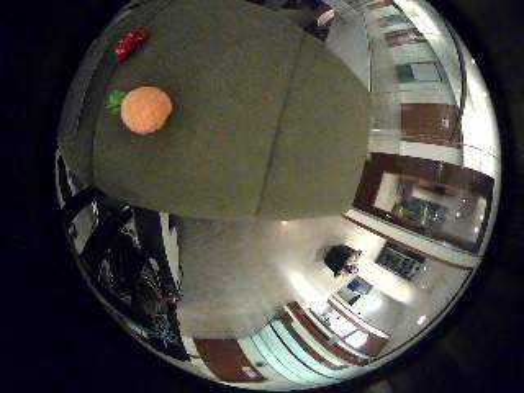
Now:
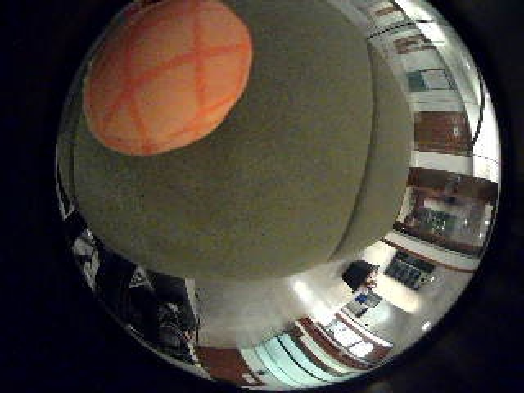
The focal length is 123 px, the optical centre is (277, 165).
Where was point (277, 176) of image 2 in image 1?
[196, 143]
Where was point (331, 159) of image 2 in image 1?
[232, 134]
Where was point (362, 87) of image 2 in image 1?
[272, 82]
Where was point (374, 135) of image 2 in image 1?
[284, 117]
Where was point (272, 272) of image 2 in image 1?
[202, 205]
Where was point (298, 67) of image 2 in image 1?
[210, 86]
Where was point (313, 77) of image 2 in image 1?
[219, 89]
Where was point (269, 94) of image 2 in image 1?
[192, 105]
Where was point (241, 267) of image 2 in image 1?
[182, 196]
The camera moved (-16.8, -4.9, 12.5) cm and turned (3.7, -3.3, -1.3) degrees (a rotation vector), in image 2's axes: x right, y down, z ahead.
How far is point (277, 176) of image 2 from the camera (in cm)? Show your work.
In image 1: (196, 143)
Lens distortion: too large to triangulate
Depth by eye ≈ 13.5 cm
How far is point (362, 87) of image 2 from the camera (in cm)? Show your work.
In image 1: (272, 82)
Lens distortion: too large to triangulate
Depth by eye ≈ 19.6 cm
